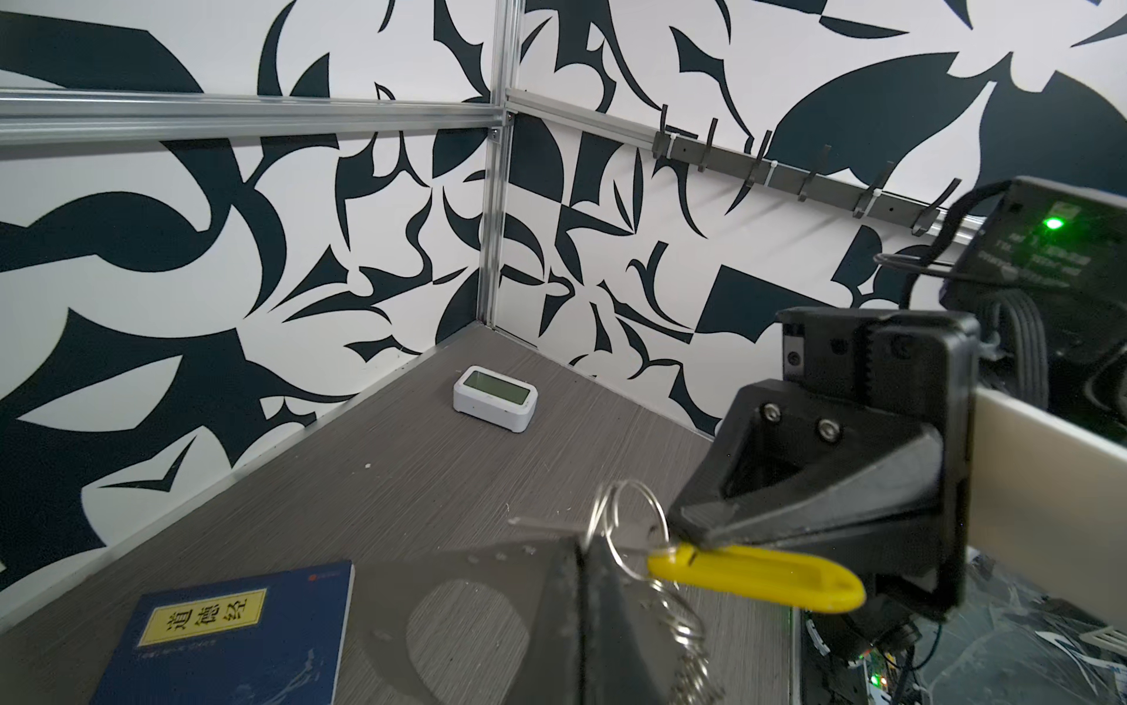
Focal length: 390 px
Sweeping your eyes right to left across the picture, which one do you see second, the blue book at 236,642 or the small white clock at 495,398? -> the blue book
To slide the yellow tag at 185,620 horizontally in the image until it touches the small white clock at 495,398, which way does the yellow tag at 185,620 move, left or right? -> right
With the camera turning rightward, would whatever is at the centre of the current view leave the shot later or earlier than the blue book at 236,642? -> later
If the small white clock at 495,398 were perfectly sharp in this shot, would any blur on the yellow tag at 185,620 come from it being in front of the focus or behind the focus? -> in front of the focus
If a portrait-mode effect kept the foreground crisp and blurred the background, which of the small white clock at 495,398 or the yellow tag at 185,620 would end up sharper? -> the yellow tag
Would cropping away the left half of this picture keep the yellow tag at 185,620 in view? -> no
